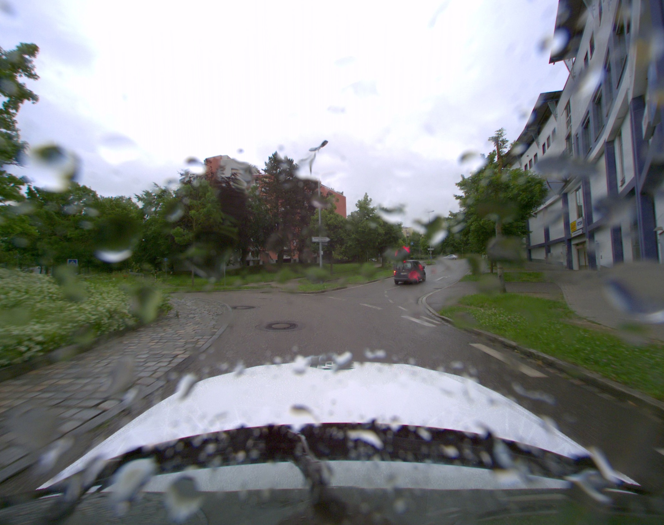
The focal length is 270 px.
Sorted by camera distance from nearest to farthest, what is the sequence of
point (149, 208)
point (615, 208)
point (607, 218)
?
point (615, 208), point (607, 218), point (149, 208)

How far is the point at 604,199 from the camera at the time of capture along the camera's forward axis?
61.8ft

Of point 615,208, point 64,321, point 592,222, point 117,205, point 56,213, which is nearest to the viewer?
point 64,321

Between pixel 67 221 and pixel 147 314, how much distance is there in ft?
86.9

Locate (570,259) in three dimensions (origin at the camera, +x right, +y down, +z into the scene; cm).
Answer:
(2436, -34, 2769)

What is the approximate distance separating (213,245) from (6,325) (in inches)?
1307

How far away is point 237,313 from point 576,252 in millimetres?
33814

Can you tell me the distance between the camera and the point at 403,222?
51.3 m

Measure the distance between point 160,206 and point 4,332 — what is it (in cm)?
4909

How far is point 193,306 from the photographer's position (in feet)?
30.3

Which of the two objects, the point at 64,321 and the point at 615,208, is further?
the point at 615,208

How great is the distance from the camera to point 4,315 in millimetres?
4643

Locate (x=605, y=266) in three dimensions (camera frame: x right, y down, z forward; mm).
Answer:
(19743, 270, 19641)

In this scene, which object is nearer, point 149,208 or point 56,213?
point 56,213

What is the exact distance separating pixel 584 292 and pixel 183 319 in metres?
14.6

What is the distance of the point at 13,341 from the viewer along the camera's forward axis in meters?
3.66

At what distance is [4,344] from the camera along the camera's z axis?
11.8 feet

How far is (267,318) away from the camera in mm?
7340

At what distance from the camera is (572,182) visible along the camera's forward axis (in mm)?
25276

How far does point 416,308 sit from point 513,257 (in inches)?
1873

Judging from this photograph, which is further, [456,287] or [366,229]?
[366,229]

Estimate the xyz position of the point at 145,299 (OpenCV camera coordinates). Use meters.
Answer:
(-4.87, 0.94, 6.92)

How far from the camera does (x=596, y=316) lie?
6775mm
